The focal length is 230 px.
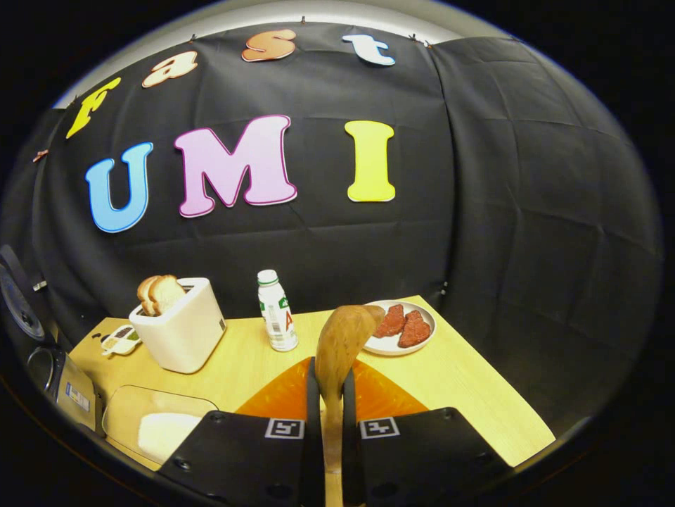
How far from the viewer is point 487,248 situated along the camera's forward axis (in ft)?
2.314

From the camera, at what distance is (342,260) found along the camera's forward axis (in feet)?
2.315

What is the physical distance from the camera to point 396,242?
73.7 centimetres

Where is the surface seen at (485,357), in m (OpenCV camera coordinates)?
(0.621, 0.479, 0.693)

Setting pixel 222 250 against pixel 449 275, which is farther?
pixel 449 275

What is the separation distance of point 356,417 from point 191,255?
0.704 metres

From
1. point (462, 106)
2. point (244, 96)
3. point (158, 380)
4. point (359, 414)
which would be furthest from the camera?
point (462, 106)

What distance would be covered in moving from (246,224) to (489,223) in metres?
0.831

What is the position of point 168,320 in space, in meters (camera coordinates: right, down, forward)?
(-0.305, 0.135, 0.307)

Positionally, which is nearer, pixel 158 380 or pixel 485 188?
pixel 158 380

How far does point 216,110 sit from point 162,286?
0.610m

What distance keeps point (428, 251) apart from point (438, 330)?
40.5 cm

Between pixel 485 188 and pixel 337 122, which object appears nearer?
pixel 337 122

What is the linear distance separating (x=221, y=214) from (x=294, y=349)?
467 millimetres

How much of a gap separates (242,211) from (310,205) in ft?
0.662

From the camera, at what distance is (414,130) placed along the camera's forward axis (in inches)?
26.22

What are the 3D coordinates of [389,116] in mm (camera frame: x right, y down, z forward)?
(187, -538, 634)

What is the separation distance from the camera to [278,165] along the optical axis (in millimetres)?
595

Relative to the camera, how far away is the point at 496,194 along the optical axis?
656 mm

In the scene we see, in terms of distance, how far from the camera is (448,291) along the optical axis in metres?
0.845

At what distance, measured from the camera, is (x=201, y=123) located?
0.497m

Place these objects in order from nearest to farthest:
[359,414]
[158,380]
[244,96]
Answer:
[359,414], [158,380], [244,96]

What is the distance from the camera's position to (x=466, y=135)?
0.678 metres
